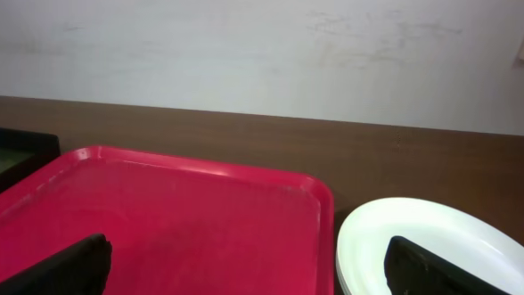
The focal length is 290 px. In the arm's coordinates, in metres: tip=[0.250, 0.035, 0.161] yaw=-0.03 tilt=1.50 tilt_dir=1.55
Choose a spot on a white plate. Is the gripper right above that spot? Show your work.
White plate: at (447, 232)
Where the gripper would land: below the picture
Gap right in the picture ≈ 0.217 m
Gap up in the picture ≈ 0.165 m
Picture right, in the arm's axes = (cos(yaw), sin(yaw)) = (cos(-0.03), sin(-0.03)) = (1.000, -0.030)
Picture up, in the arm's axes = (-sin(yaw), cos(yaw)) = (0.030, 1.000)
Move = gap right × picture right + gap up × picture up = 0.217 × (1.000, -0.030) + 0.165 × (0.030, 1.000) = (0.222, 0.158) m
Target = tip + move = (0.250, 0.035) + (0.222, 0.158) = (0.472, 0.193) m
Length of the move = √(0.222² + 0.158²) = 0.272 m
Lined up (within 0.02 m)? 0.272 ≥ 0.02, so no
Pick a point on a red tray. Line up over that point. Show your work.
Red tray: at (216, 227)
Where the gripper would land: below the picture
Gap right in the picture ≈ -0.039 m
Gap up in the picture ≈ 0.183 m
Picture right, in the arm's axes = (cos(yaw), sin(yaw)) = (cos(-0.03), sin(-0.03)) = (1.000, -0.030)
Picture up, in the arm's axes = (-sin(yaw), cos(yaw)) = (0.030, 1.000)
Move = gap right × picture right + gap up × picture up = -0.039 × (1.000, -0.030) + 0.183 × (0.030, 1.000) = (-0.034, 0.184) m
Target = tip + move = (0.250, 0.035) + (-0.034, 0.184) = (0.216, 0.219) m
Length of the move = √((-0.034)² + 0.184²) = 0.187 m
Lined up before the move (within 0.02 m)? 0.187 ≥ 0.02, so no
